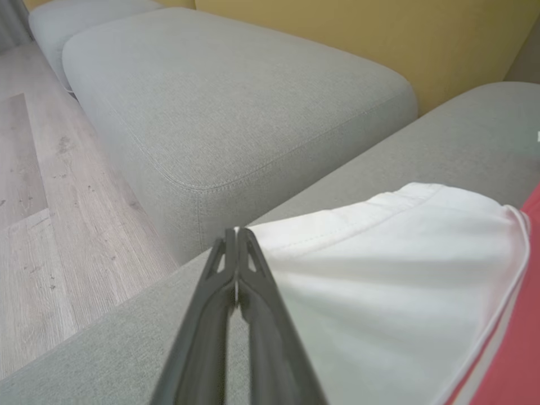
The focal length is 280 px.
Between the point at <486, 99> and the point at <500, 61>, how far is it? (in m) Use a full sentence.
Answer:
The vector from the point at <500, 61> to the point at <486, 99> has a length of 0.287 m.
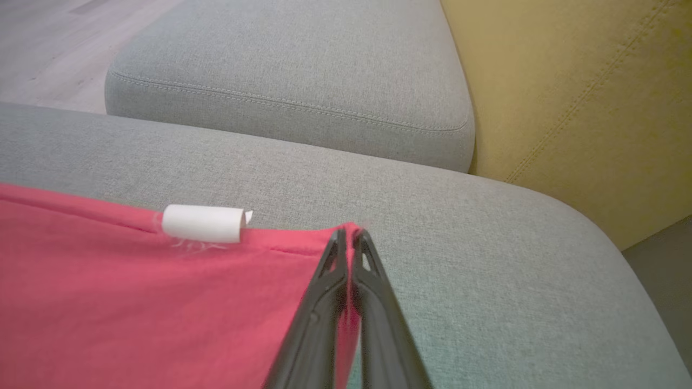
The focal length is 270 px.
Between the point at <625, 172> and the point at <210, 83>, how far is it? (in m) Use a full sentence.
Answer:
The vector from the point at <210, 83> to the point at <625, 172> has a length of 0.520 m.
